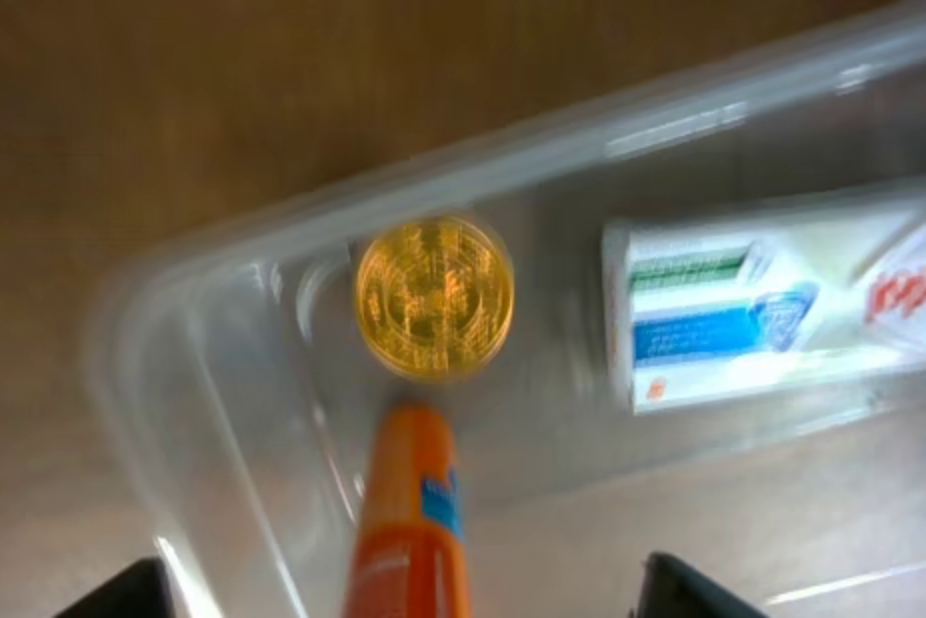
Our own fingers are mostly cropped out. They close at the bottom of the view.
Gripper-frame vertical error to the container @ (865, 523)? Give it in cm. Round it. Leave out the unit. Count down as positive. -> 9
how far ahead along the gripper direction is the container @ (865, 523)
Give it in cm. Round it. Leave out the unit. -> 12
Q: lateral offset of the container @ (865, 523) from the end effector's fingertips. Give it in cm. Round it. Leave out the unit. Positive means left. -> -17
